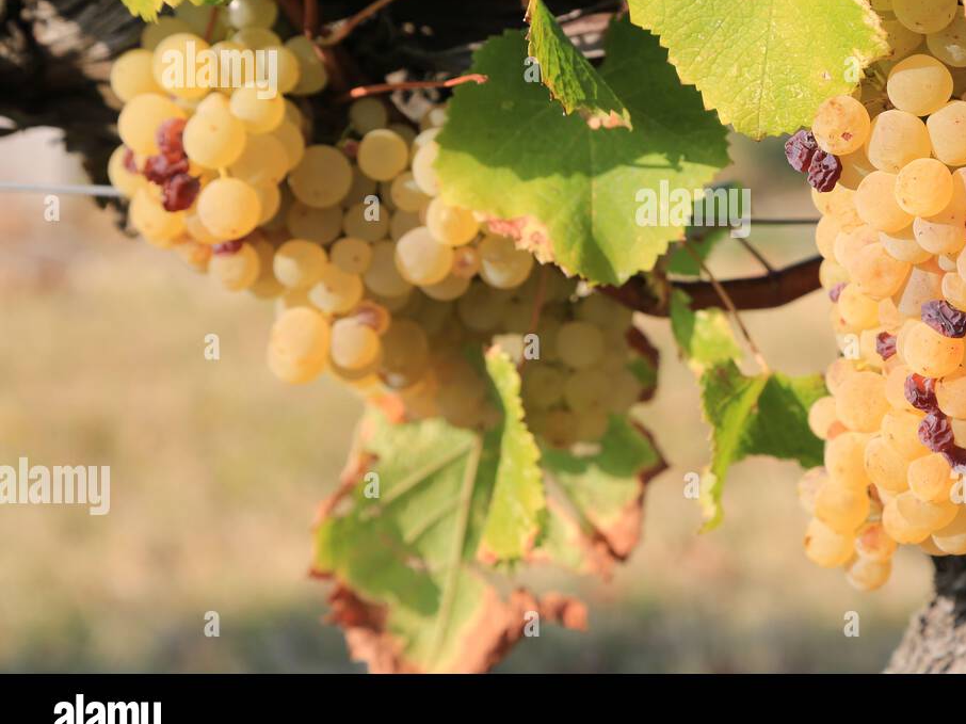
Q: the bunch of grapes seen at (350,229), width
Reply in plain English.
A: That'd be about 0.081m.
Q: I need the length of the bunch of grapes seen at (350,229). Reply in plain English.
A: About 0.161m.
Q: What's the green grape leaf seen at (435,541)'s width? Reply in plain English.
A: I'd put it at 0.084m.
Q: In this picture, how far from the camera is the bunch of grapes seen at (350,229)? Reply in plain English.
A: Maybe 0.534m.
